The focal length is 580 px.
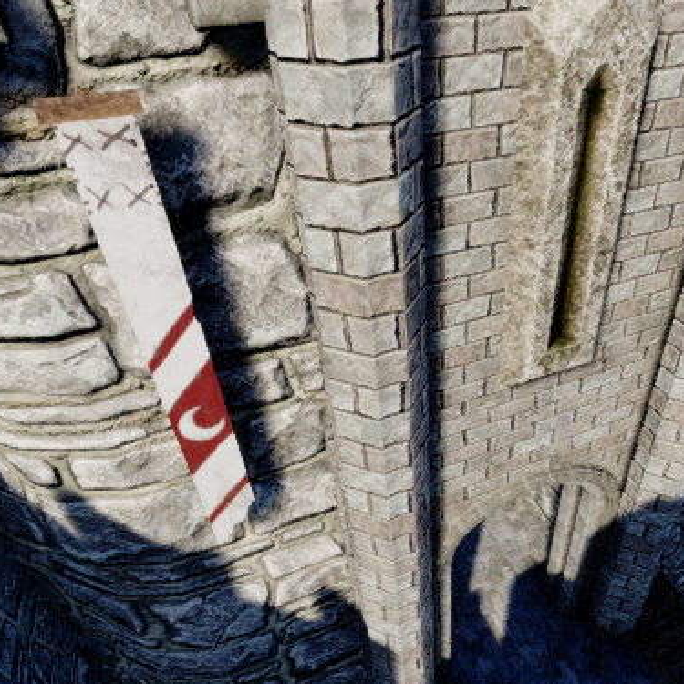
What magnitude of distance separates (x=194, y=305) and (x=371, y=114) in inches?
60.1

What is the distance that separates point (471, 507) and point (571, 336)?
1.95 metres

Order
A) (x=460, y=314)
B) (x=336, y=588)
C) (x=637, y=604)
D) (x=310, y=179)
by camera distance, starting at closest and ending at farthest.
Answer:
(x=310, y=179), (x=460, y=314), (x=336, y=588), (x=637, y=604)

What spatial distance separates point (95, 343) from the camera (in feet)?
11.3

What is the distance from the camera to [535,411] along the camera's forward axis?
480 cm

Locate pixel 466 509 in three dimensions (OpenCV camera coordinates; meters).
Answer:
(1.17, 1.58, 5.26)

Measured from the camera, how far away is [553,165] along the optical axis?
11.2 feet

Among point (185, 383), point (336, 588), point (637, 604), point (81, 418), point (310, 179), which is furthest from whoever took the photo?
point (637, 604)

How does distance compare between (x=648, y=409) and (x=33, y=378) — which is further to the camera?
(x=648, y=409)

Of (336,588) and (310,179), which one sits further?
(336,588)

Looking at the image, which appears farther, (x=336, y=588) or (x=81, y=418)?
(x=336, y=588)

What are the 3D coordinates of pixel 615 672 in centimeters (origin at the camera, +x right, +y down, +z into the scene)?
(344, 416, 667)

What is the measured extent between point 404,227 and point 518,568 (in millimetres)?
6806

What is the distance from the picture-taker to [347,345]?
10.9ft

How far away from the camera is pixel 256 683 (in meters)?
5.80

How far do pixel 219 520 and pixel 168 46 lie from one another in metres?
2.81

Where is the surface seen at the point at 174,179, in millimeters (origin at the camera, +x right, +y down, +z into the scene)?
(-800, -792, 3109)

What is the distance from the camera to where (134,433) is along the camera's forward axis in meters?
3.84

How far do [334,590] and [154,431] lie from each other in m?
2.56

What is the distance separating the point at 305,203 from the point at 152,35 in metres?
0.93

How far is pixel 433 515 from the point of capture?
5.15 metres

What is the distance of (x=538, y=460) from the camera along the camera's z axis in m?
5.20

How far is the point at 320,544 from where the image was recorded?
4.96 meters
